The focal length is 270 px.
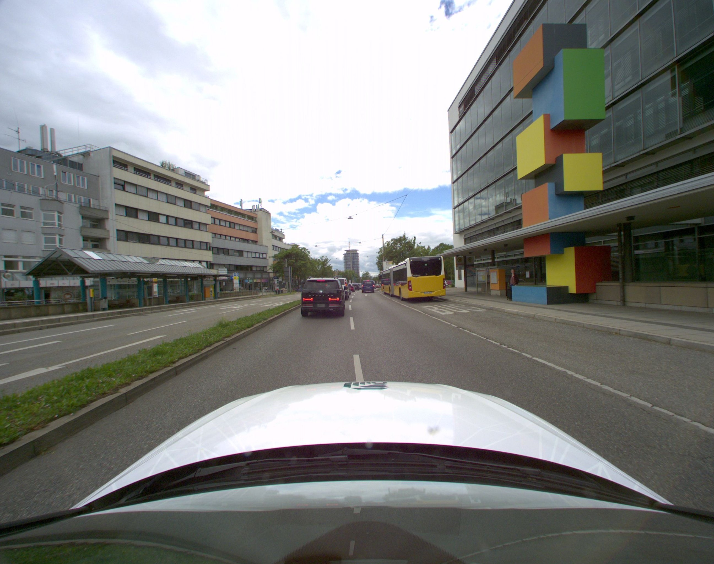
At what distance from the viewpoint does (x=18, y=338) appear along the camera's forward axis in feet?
31.4

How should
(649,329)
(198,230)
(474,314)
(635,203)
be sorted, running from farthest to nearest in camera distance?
(198,230) → (474,314) → (635,203) → (649,329)

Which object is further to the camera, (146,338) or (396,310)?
(396,310)

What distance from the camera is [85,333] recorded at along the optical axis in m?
9.87

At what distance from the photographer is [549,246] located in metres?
12.1

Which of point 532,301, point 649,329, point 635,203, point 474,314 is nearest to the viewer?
point 649,329

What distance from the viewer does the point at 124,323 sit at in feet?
42.2

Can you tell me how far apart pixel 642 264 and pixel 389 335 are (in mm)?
15383

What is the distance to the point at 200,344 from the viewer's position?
5767 millimetres

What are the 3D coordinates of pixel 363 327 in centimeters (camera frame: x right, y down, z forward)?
(6, 157, 902)

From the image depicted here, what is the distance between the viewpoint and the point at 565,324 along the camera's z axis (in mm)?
7886

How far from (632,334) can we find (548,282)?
299 inches

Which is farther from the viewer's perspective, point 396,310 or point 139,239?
point 139,239

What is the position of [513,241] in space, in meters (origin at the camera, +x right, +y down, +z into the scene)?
(8.67, -2.20, 15.29)

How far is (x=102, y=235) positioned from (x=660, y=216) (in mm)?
56297

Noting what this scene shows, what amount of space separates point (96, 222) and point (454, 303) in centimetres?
5142

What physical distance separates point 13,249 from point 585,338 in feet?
170

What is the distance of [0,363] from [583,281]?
60.8 ft

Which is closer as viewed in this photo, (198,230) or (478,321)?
(478,321)

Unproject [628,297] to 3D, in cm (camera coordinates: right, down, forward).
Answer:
(1026, 65, 1029)

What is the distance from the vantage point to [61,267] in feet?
70.2

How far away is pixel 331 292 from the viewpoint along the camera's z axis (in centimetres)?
1076

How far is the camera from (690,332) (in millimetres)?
5675
